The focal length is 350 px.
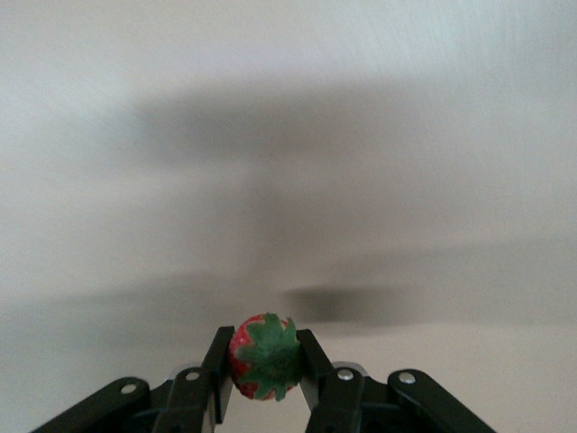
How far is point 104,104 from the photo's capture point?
15.7 cm

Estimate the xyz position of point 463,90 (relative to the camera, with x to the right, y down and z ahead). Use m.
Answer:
(0.067, -0.049, 0.133)

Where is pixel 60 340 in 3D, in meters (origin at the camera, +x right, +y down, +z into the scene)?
(-0.148, 0.079, 0.222)

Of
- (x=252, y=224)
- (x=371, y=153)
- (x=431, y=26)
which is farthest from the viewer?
(x=252, y=224)

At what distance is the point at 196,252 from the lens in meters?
0.182

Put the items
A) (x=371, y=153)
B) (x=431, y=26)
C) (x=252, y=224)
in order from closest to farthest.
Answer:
(x=431, y=26) → (x=371, y=153) → (x=252, y=224)

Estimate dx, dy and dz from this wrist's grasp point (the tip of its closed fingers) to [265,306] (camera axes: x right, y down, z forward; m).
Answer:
(-0.003, -0.012, 0.026)

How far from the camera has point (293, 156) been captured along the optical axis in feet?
0.505

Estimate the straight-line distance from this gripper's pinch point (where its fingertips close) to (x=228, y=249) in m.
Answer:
0.051

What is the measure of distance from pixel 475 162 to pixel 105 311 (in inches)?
8.42

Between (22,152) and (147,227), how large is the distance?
7.1 centimetres

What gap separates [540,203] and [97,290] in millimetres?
230

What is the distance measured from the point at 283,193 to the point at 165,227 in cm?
6.5

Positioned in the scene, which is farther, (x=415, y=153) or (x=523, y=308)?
(x=523, y=308)

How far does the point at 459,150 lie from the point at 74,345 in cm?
24.9

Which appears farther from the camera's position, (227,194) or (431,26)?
(227,194)

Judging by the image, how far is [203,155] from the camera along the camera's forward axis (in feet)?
0.525

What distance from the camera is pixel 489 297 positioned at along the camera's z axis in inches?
6.59

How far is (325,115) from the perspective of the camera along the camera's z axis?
14.5cm

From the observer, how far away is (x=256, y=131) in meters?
0.152

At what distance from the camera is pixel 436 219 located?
156 mm

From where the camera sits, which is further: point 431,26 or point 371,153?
point 371,153

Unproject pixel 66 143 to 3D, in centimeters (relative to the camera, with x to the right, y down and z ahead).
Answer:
(-10.9, -3.6, 16.8)

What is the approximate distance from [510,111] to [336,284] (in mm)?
106

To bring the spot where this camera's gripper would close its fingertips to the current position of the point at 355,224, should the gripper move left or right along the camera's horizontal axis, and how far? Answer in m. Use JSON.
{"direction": "right", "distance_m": 0.041}

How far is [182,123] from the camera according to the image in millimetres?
155

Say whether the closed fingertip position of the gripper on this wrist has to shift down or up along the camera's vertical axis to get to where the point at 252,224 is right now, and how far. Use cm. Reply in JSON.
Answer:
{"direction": "up", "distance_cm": 5.7}
